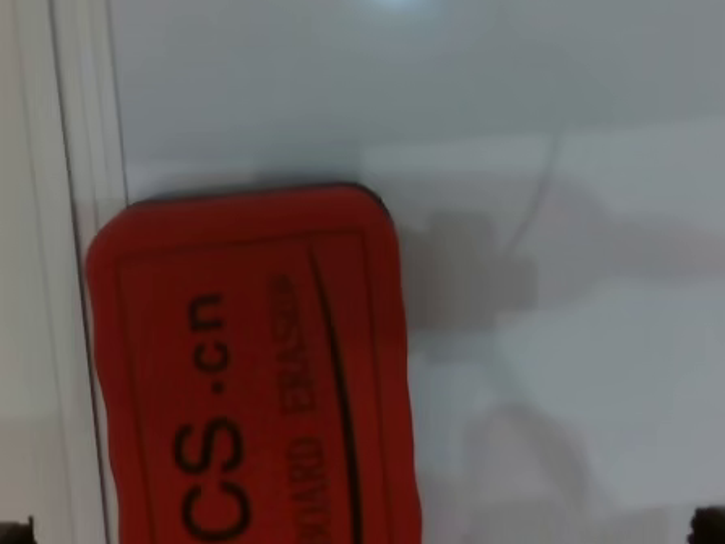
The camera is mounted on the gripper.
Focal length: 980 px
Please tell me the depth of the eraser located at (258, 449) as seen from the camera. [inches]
6.9
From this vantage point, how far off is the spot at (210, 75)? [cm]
18.2
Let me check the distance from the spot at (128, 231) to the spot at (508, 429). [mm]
84
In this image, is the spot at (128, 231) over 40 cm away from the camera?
no
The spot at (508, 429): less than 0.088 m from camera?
no
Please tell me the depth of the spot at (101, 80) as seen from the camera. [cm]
18.0
